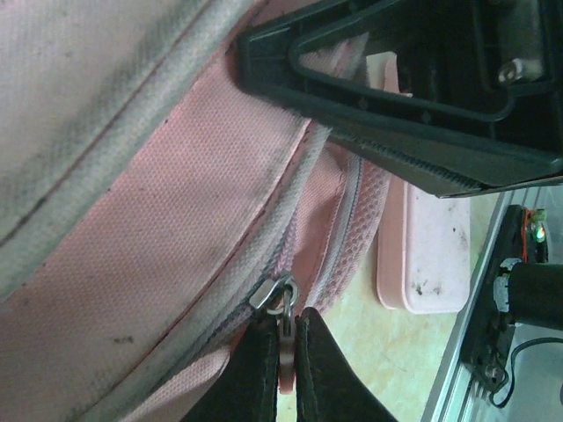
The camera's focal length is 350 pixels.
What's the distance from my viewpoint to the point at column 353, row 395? Approx. 60 mm.
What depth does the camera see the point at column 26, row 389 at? Approx. 109 mm.
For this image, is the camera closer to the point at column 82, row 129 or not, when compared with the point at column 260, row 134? Yes.
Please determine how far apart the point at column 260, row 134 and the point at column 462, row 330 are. Approx. 294 mm.
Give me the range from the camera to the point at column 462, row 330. Approx. 321 mm.
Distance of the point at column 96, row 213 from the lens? Approx. 116 mm.
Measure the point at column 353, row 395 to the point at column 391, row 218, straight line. Approx. 200 mm.
